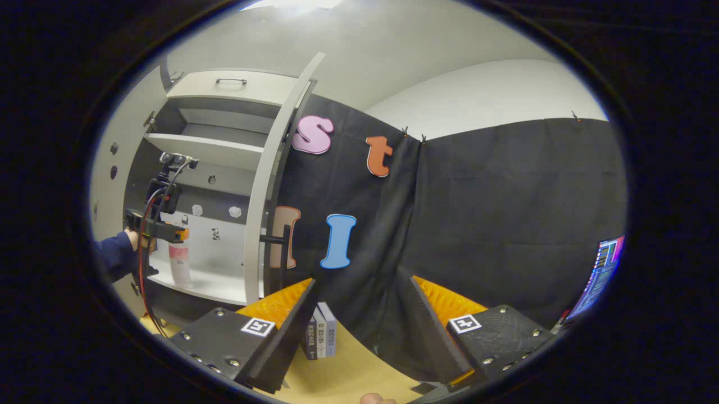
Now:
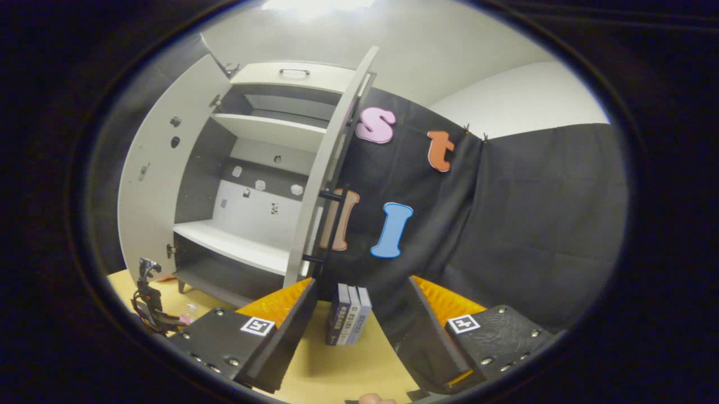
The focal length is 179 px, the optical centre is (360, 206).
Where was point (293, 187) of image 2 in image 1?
[231, 209]
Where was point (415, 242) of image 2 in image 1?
[363, 249]
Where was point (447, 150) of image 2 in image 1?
[385, 155]
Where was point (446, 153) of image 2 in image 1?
[385, 158]
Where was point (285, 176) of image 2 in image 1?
[221, 198]
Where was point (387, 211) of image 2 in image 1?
[331, 223]
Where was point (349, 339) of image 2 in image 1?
[327, 351]
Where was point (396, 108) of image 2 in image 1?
[335, 115]
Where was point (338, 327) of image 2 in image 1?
[312, 344]
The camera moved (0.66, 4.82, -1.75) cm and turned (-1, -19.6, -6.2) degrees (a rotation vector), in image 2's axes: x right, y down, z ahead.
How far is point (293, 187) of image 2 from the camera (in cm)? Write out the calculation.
In image 1: (231, 209)
Lens distortion: too large to triangulate
Depth ≈ 66.2 cm
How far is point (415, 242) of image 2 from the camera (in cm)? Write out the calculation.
In image 1: (363, 249)
Lens distortion: too large to triangulate
Depth ≈ 88.3 cm
